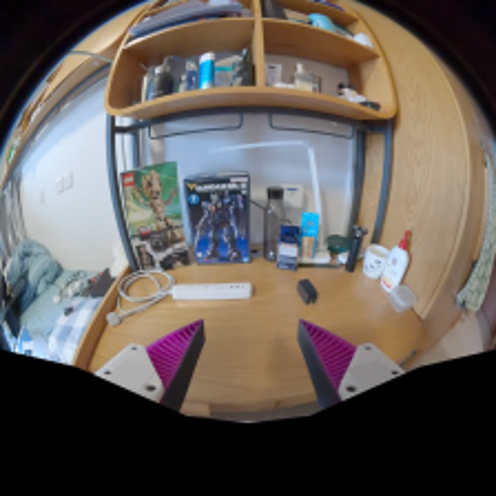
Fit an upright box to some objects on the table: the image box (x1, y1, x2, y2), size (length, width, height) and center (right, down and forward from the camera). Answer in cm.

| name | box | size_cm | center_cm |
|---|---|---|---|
| black power adapter | [297, 279, 317, 303] | [6.2, 3.1, 4.0] | [15.8, 12.3, 50.5] |
| white power strip | [173, 281, 252, 301] | [22.2, 3.1, 2.8] | [-10.2, 12.7, 52.5] |

